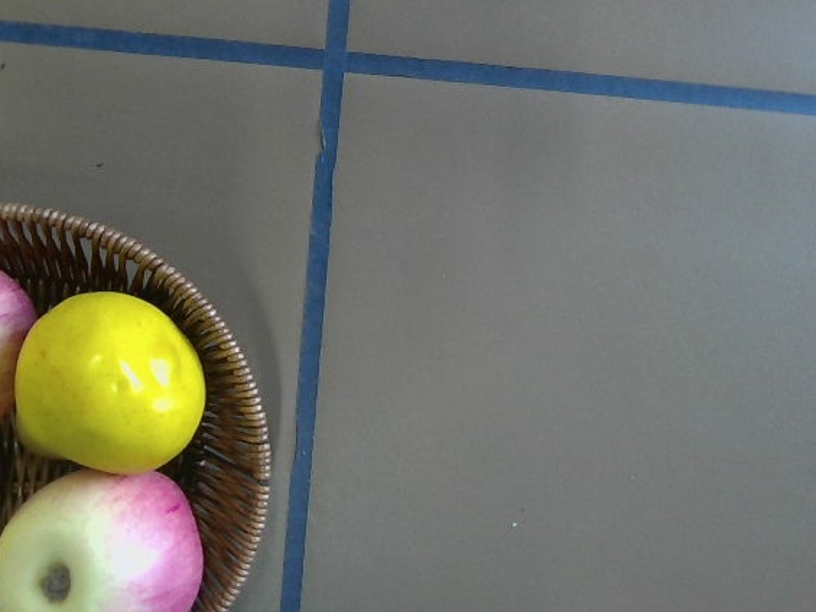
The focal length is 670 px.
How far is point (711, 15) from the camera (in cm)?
32.8
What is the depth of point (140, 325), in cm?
26.5
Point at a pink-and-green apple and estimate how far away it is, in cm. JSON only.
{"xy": [101, 547], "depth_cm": 25.5}
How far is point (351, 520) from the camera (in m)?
0.340
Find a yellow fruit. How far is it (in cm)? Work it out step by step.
Pixel: (109, 381)
Edge pixels: (19, 358), (203, 404)
Apparent size = sqrt((203 - 19)^2 + (404 - 358)^2) = 190 px
Real size ≈ 7.2 cm
Depth = focal length * real size / apparent size = 670 * 7.2 / 190 = 25.4 cm
